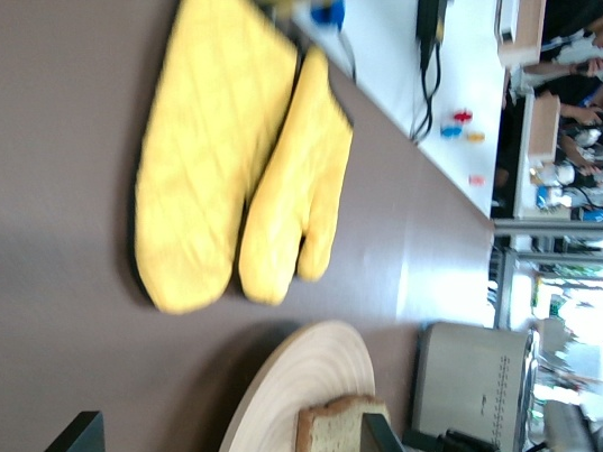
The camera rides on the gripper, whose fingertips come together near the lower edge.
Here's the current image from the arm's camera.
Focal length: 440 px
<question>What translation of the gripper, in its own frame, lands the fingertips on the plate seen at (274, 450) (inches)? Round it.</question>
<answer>right by 1 in, down by 5 in and forward by 9 in</answer>
